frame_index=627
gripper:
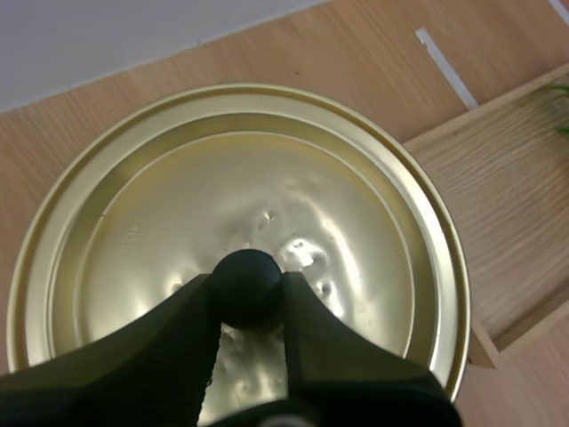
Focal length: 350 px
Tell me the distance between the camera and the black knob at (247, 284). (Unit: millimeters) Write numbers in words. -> one hundred seventeen millimetres
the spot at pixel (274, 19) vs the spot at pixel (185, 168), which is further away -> the spot at pixel (274, 19)
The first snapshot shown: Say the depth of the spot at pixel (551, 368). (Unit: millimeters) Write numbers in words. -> two hundred fifty-four millimetres
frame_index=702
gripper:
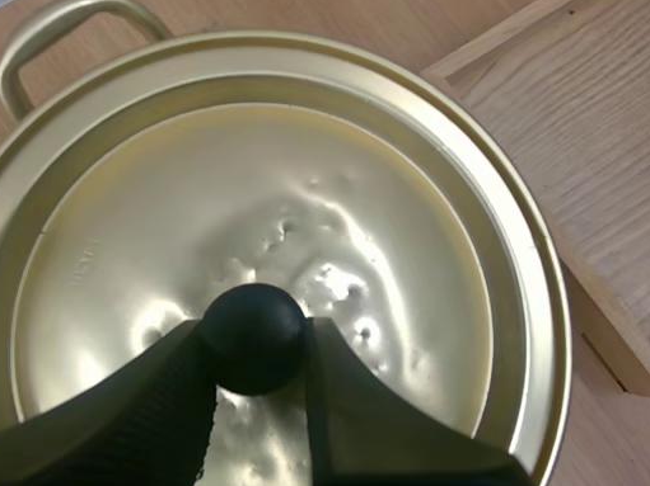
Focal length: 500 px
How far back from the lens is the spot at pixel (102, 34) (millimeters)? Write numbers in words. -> two hundred thirty-two millimetres
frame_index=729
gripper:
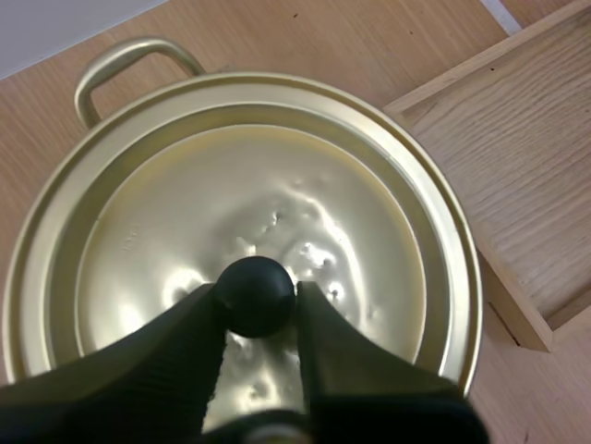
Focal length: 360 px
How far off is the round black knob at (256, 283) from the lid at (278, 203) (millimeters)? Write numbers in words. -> thirty-seven millimetres
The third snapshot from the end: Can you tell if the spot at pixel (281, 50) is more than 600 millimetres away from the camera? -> no
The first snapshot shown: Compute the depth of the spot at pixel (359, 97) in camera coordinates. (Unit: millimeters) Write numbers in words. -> two hundred eighty-six millimetres
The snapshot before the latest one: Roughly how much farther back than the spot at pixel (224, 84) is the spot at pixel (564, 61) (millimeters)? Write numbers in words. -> eighty-nine millimetres
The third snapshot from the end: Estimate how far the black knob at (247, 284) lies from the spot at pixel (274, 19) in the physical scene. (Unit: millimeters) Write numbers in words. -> two hundred fifty-seven millimetres
